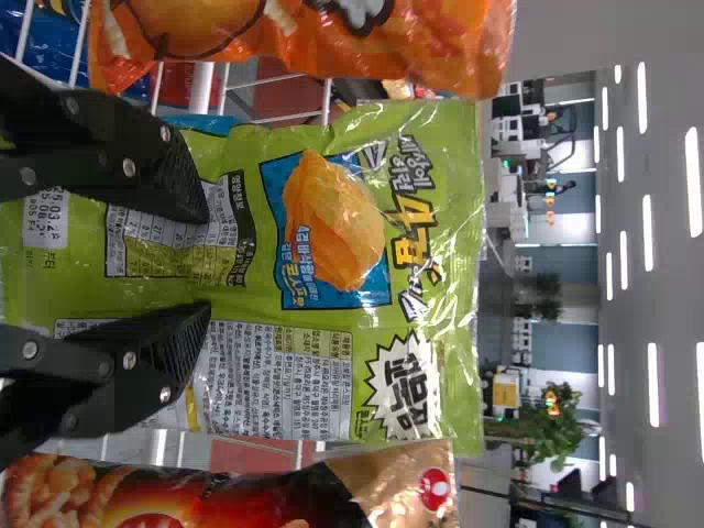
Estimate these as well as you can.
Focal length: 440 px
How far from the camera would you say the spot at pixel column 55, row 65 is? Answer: About 9.9 in
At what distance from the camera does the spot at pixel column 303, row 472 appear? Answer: About 6.9 in
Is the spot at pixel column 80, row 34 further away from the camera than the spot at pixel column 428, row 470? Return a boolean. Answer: True
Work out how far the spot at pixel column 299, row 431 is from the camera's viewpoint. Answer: About 6.7 in
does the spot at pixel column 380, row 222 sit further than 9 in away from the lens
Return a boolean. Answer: False
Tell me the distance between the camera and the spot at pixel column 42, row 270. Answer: About 6.6 in
